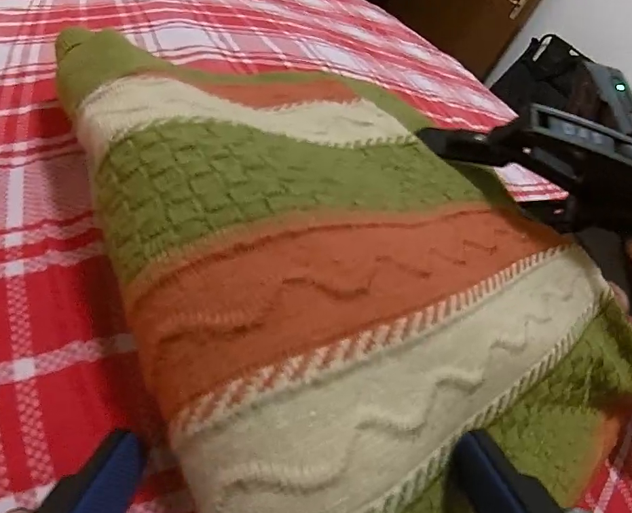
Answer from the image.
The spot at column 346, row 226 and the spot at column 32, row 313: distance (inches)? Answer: About 4.2 inches.
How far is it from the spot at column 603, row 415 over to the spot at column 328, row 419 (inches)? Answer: My estimate is 5.6 inches.
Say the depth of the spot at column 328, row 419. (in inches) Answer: About 3.5 inches.
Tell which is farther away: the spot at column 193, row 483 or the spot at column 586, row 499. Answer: The spot at column 586, row 499, it's more distant.
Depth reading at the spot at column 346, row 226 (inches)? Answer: I'd say 4.9 inches.
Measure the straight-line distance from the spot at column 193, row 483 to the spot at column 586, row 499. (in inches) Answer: About 7.1 inches, straight-line.
